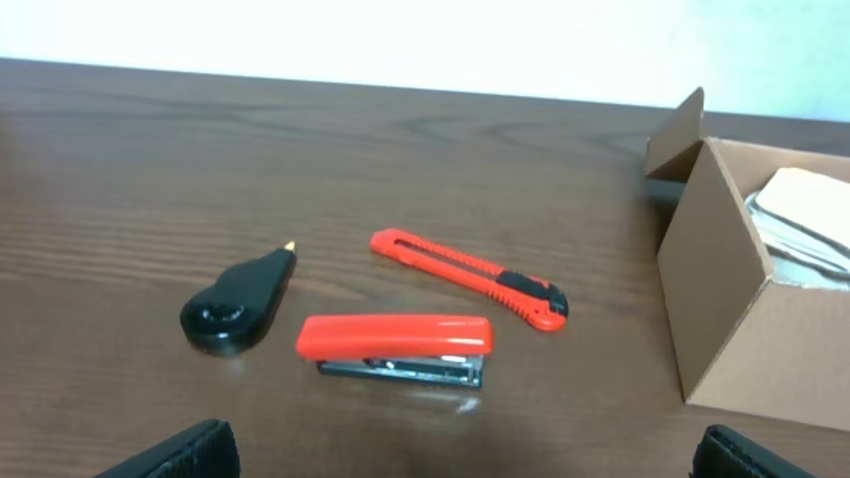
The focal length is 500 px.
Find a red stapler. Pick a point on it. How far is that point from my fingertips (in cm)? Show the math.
Where the fingertips would meet: at (458, 451), depth: about 9.5 cm
Red stapler: at (420, 348), depth: about 25.5 cm
Ahead = object depth - fingertip depth = 25.5 - 9.5 = 16.0 cm
Right of the fingertips: about -2.1 cm
Down from the fingertips: about 0.4 cm
Straight-line distance = sqrt(ahead^2 + right^2 + down^2) = sqrt(16.0^2 + (-2.1)^2 + 0.4^2) = 16.1 cm
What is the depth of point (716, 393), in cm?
26.8
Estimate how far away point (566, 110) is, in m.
0.567
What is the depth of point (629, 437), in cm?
26.2
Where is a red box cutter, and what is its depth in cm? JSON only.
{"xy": [528, 295], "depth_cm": 32.0}
